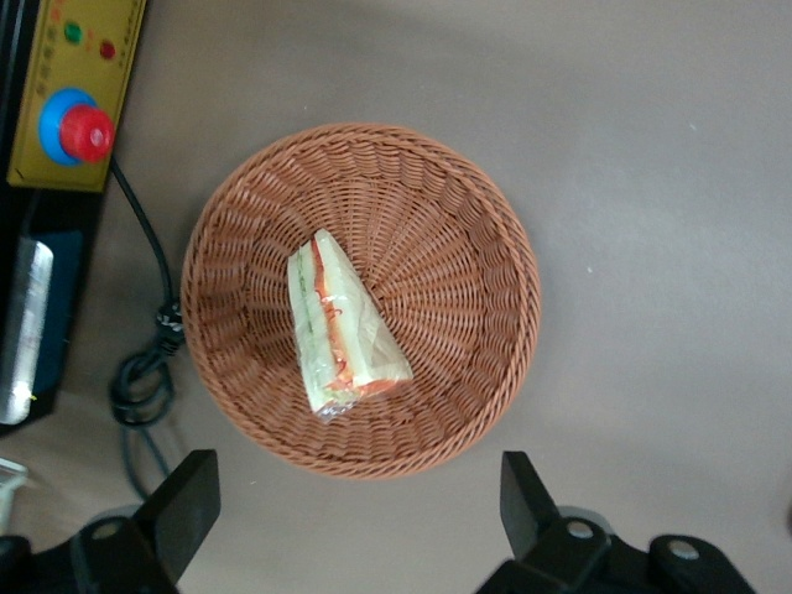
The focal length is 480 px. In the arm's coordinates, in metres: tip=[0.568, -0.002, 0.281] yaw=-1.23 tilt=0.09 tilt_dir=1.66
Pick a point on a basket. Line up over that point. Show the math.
Basket: at (433, 238)
Where the gripper would land: (410, 320)
Error right in the picture ~ 0.020 m
Error up in the picture ~ 0.071 m
Picture right, in the arm's axes = (cos(yaw), sin(yaw)) = (cos(-1.23), sin(-1.23)) = (0.334, -0.942)
Picture up, in the arm's axes = (-sin(yaw), cos(yaw)) = (0.942, 0.334)
Move = error right * picture right + error up * picture up = 0.020 * (0.334, -0.942) + 0.071 * (0.942, 0.334) = (0.074, 0.005) m
Target = tip + move = (0.568, -0.002) + (0.074, 0.005) = (0.642, 0.003) m
Length of the move = sqrt(0.074**2 + 0.005**2) = 0.074 m
Lined up to begin with (within 0.02 m)? 0.074 >= 0.02, so no
